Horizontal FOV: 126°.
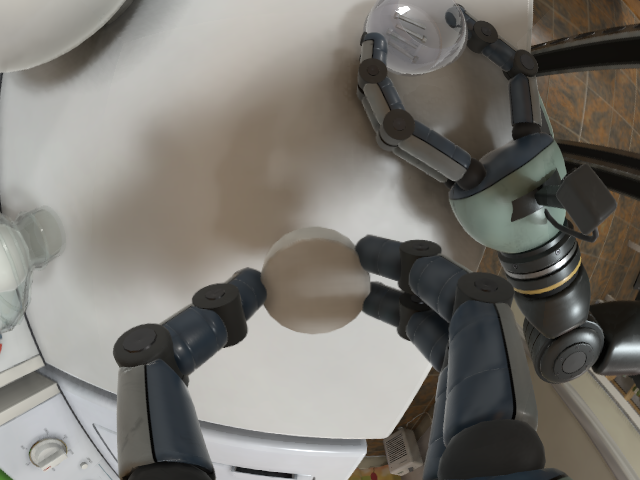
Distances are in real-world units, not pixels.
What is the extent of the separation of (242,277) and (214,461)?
0.439 metres

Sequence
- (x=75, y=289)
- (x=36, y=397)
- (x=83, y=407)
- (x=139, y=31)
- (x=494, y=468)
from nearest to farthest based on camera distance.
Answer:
(x=494, y=468), (x=139, y=31), (x=75, y=289), (x=36, y=397), (x=83, y=407)

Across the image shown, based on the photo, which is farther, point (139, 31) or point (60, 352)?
point (60, 352)

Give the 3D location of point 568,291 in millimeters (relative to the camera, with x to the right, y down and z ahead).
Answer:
(158, 33, 136)

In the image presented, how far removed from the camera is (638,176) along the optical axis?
0.393 metres

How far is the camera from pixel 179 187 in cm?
20.4

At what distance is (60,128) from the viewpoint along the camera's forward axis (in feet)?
0.577

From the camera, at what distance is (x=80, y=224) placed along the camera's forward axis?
0.209 m

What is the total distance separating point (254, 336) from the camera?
0.255 m

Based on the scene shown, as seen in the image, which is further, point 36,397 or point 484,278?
point 36,397

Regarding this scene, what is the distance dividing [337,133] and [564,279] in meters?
0.182

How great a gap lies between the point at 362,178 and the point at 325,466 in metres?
0.426

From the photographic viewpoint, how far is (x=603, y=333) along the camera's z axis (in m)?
0.139

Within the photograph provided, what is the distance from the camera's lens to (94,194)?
0.201m

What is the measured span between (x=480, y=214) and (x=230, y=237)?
177mm

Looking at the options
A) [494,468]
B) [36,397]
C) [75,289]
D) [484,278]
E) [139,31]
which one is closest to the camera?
[494,468]

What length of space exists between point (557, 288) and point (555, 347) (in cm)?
4.7

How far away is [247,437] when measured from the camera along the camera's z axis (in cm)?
34.0

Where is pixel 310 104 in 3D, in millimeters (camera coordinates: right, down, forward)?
(-7, -94, 188)

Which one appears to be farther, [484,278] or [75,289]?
[75,289]

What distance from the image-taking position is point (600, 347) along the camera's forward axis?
13.2cm

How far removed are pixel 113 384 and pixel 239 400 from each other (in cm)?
18.4

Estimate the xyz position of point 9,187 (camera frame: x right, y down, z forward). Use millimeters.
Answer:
(-348, -59, 188)
